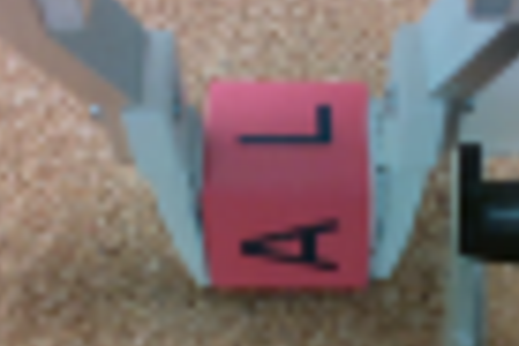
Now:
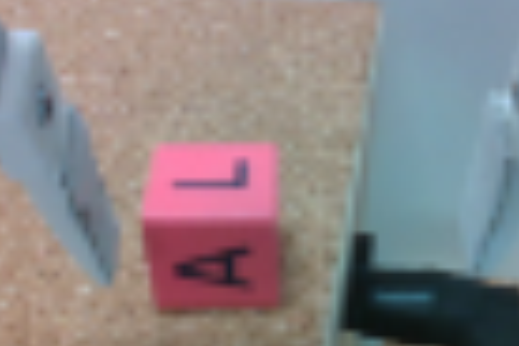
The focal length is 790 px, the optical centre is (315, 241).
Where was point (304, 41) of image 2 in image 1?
out of view
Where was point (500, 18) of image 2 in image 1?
out of view
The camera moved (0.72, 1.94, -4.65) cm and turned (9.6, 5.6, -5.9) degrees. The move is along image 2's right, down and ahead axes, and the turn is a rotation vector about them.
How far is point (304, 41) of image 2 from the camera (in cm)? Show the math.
In image 1: out of view, so can't triangulate
Depth ≈ 33.5 cm
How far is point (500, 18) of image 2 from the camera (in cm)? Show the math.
In image 1: out of view, so can't triangulate
Depth ≈ 42.5 cm
